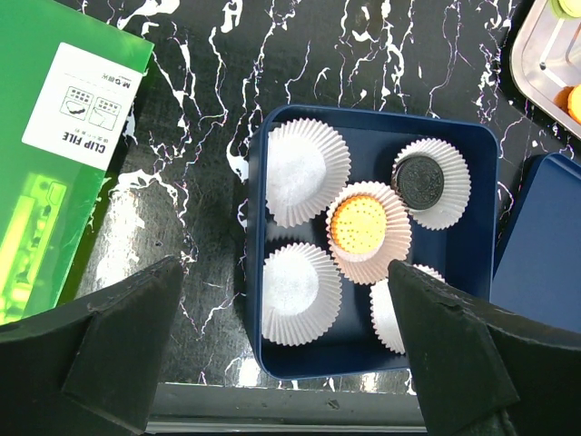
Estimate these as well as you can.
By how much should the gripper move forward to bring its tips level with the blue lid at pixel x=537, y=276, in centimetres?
10.8 centimetres

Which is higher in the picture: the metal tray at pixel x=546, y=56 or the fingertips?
The metal tray at pixel x=546, y=56

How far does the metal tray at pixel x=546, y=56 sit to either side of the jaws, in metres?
0.251 metres right

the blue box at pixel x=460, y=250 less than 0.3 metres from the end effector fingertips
Yes

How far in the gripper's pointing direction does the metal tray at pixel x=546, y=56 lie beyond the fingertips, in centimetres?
26.7 centimetres

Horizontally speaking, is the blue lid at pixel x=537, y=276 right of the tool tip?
Yes

